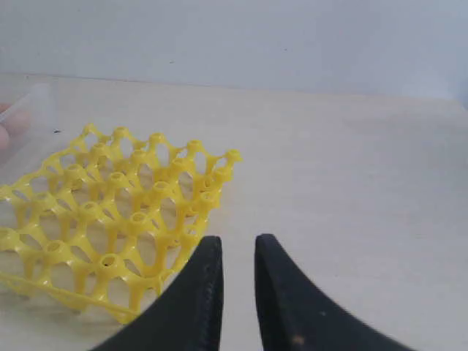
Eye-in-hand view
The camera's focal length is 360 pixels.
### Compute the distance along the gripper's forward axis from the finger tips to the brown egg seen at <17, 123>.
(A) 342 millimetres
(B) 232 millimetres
(A)

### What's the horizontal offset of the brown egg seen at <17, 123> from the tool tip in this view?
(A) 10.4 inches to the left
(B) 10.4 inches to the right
(A)

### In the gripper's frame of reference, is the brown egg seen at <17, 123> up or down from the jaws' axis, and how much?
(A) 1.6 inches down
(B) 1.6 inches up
(A)

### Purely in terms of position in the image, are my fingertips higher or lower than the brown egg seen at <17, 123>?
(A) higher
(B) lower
(B)

